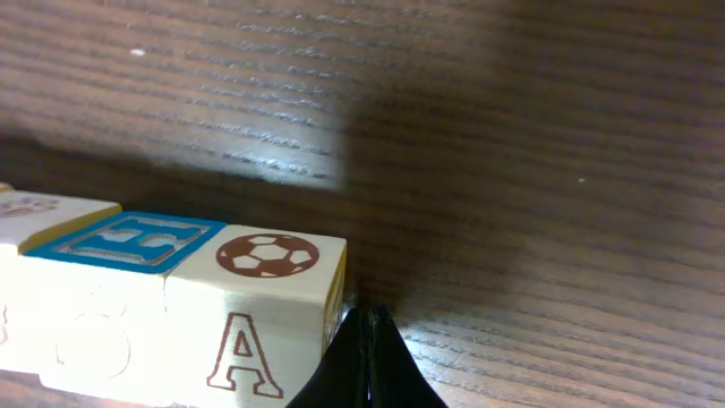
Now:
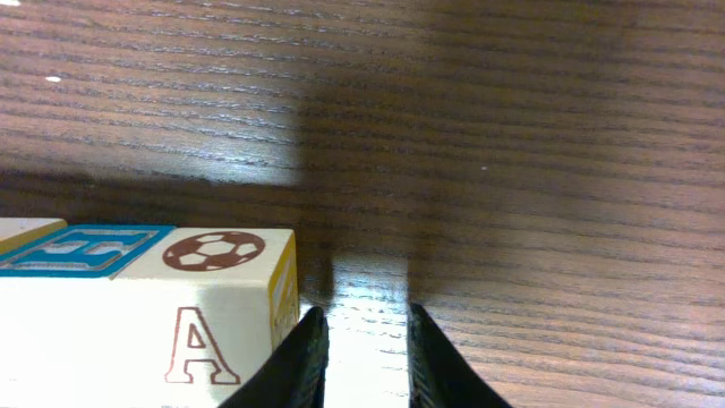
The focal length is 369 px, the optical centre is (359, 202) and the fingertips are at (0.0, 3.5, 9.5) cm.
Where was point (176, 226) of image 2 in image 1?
[227, 222]
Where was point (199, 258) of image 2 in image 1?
[253, 262]
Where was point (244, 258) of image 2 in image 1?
[298, 268]
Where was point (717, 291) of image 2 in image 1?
out of view
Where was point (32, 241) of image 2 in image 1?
[90, 225]
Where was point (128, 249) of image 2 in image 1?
[181, 245]
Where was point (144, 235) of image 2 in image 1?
[196, 229]
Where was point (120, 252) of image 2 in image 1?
[174, 246]
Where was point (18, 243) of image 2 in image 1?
[77, 225]
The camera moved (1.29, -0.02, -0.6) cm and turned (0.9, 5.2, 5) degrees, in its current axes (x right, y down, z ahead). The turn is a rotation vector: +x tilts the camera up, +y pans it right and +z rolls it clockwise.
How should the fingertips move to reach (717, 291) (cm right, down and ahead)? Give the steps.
Same point in image 1: out of view, so can't triangulate
Depth: about 10.1 cm
Right of the camera = (x - centre x) * depth / focal length = (717 - 359) * 10.1 / 369 = 9.8 cm
Down from the camera = (y - centre y) * depth / focal length = (291 - 202) * 10.1 / 369 = 2.4 cm
From the fingertips = (right, down, depth) - fingertips = (9.8, 2.4, 10.1) - (0.0, 3.5, 9.5) = (9.8, -1.1, 0.6) cm
If I closed now, would that point be between the fingertips? no
